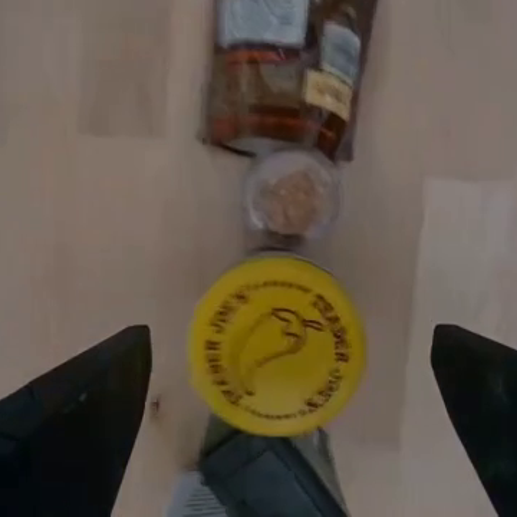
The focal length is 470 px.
Taking the top-left corner as the origin, which would have the minimum y pixel coordinate, the yellow-lidded jar near (277, 342) or the small saffron jar near (292, 194)?
=> The small saffron jar.
Trimming the image upward from its lower edge, which of the small saffron jar near (292, 194) or the yellow-lidded jar near (277, 342) is the last to be trimmed off?
=> The small saffron jar.
